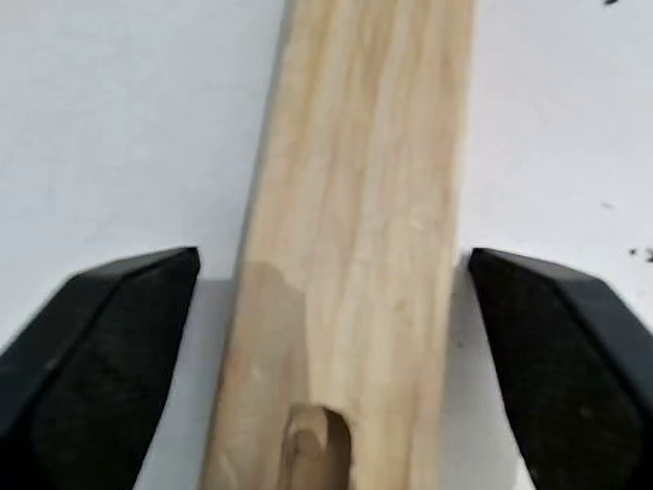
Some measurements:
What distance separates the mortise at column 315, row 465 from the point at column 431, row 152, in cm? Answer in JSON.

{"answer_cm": 6.0}

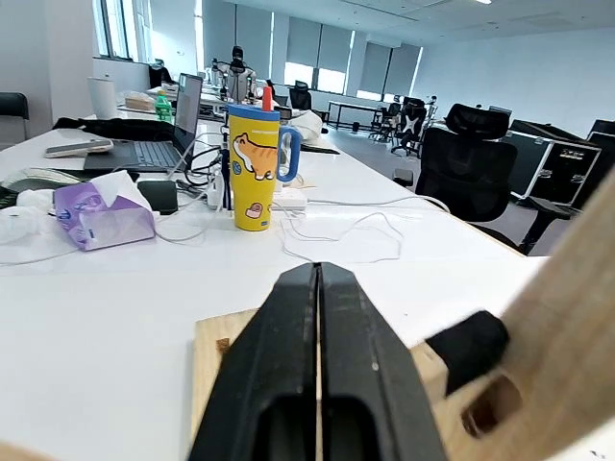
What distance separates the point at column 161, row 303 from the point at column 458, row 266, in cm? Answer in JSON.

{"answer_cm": 48.8}

